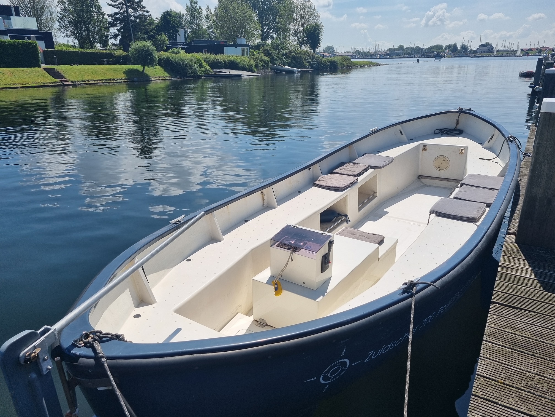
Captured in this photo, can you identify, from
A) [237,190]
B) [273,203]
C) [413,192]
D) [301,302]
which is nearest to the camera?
[301,302]

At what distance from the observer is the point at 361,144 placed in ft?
32.0

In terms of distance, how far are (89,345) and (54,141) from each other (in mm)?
18086

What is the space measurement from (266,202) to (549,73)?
35.6 ft

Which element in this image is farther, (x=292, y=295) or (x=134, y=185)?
(x=134, y=185)

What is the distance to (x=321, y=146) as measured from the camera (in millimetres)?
17844

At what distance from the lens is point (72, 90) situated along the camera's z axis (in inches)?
1543

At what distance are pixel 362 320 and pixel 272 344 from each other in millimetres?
904

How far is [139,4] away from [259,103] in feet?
178

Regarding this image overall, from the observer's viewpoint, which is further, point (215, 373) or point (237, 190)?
point (237, 190)

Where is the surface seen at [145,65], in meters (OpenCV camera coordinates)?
(-18.72, -20.20, 55.03)

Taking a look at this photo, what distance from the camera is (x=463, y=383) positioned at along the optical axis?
4.94m

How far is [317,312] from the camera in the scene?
4.14 m

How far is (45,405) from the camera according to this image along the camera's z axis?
2.85 metres

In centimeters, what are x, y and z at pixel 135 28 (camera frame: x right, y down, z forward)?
(-2584, -3260, 7069)

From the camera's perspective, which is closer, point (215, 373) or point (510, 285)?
point (215, 373)

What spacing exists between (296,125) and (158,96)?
19.0m

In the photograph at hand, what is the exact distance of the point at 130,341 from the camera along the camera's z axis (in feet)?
11.4

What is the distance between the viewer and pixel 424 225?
781 centimetres

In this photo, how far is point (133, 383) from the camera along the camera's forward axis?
10.1 feet

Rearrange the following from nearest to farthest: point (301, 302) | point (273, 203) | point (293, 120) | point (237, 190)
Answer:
point (301, 302), point (273, 203), point (237, 190), point (293, 120)

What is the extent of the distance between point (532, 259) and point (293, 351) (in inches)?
138

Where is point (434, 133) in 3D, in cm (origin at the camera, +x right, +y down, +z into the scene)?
(461, -221, 1142)
